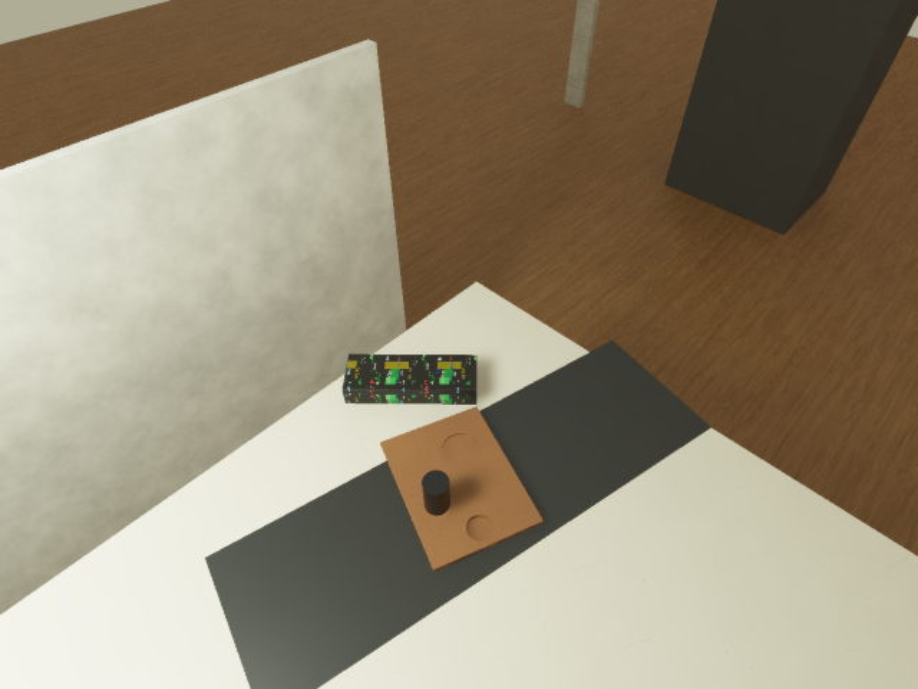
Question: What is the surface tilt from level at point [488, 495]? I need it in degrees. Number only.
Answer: 0

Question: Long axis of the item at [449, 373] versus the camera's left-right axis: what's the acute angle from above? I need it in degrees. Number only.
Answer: 1

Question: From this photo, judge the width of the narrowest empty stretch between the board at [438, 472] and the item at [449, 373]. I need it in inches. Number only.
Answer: 0.3

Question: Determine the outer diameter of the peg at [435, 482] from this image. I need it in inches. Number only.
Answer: 1.4

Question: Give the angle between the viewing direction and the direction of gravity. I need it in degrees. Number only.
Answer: 43

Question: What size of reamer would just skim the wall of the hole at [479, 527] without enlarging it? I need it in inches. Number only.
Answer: 1.4

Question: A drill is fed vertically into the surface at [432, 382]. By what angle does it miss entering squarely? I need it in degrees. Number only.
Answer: 2

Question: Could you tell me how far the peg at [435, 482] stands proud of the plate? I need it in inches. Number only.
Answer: 2.2

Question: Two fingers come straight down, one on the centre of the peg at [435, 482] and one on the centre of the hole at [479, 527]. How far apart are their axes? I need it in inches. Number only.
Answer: 2.6

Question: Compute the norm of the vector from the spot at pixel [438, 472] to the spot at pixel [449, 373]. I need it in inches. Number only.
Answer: 7.5

